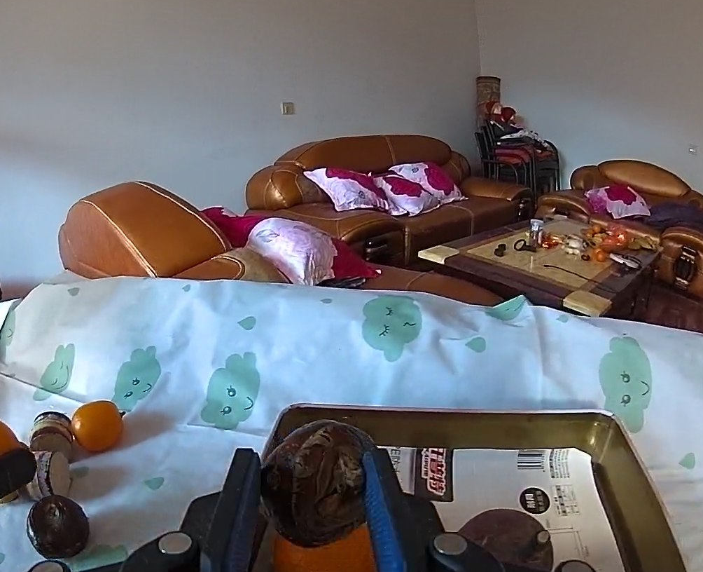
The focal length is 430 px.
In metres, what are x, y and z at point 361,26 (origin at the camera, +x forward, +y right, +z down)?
(3.023, 0.133, -2.099)

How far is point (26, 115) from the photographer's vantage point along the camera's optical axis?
5.343ft

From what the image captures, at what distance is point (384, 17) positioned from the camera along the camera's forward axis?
124.29 inches

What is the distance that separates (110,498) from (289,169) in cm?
254.8

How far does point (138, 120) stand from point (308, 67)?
1.282 meters

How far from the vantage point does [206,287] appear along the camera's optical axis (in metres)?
0.361

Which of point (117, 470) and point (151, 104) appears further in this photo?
point (151, 104)

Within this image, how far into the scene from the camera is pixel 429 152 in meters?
3.416

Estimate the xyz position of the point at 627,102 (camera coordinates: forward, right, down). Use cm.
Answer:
(318.9, 261.8, -181.9)

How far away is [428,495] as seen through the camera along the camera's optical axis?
21.8 centimetres

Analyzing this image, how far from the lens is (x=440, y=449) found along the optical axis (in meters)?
0.239

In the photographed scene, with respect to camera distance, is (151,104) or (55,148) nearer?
(55,148)

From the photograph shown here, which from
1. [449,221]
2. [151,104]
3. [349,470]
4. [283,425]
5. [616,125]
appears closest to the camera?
[349,470]

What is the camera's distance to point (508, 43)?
3843 mm

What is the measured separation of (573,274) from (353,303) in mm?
1443

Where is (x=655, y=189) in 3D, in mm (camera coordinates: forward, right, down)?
(2916, 2565, -911)

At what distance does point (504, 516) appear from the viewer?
0.155 meters

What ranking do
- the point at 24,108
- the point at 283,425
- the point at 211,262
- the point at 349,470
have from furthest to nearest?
the point at 24,108 → the point at 211,262 → the point at 283,425 → the point at 349,470

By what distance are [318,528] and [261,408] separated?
197 mm

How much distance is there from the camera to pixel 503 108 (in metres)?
3.894

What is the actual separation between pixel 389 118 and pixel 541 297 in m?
2.517

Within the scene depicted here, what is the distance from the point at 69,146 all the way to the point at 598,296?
249.9 centimetres

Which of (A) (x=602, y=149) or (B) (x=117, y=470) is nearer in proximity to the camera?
(B) (x=117, y=470)
